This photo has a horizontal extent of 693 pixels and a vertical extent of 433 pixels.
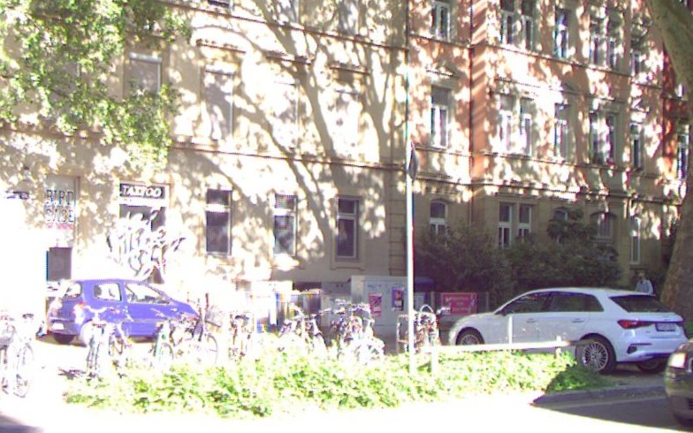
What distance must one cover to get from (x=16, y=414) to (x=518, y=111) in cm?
2598

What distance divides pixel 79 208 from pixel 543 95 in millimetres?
18538

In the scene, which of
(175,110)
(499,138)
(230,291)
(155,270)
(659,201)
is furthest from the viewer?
(659,201)

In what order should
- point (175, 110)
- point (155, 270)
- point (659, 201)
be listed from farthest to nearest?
point (659, 201) → point (155, 270) → point (175, 110)

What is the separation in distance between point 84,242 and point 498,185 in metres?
15.4

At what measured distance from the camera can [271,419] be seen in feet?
31.5

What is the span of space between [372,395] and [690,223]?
32.9 ft

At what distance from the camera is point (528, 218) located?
3284cm

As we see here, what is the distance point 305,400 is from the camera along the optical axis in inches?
421

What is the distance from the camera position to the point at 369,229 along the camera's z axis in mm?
28526

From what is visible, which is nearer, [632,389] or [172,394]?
[172,394]

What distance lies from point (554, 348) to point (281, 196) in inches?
551

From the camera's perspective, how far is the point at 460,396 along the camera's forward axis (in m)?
11.6

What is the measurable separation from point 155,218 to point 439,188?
9642 millimetres

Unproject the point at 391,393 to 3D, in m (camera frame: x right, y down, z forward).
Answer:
(0.51, 2.06, 10.71)

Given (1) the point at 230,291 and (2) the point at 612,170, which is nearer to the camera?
(1) the point at 230,291

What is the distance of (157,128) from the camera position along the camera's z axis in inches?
747

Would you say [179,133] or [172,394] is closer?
[172,394]

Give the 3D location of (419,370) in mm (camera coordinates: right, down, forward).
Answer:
(919, 1953, 11712)

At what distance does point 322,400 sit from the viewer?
35.0 ft

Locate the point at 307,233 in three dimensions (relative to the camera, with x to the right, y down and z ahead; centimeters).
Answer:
(-127, 50, 2684)

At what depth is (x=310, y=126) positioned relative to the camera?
2712cm

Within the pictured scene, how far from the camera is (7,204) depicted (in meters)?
20.5
